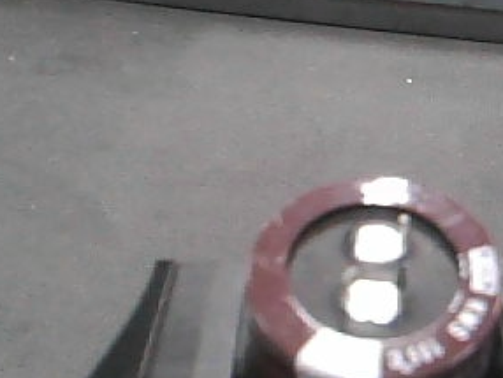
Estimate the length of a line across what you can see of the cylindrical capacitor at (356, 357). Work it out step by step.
True size ≈ 2.5 cm
Edges: (252, 357), (489, 357)
Size in pixels = 489 − 252 = 237 px
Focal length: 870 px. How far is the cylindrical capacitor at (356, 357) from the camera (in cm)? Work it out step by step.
Distance from the camera = focal length × true size ÷ size in pixels = 870 × 2.5 ÷ 237 = 9.2 cm
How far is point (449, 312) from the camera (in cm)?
9.7
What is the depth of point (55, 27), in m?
0.945
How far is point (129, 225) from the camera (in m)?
0.641
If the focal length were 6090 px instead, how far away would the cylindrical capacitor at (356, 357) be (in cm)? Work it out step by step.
Distance from the camera = focal length × true size ÷ size in pixels = 6090 × 2.5 ÷ 237 = 64.2 cm
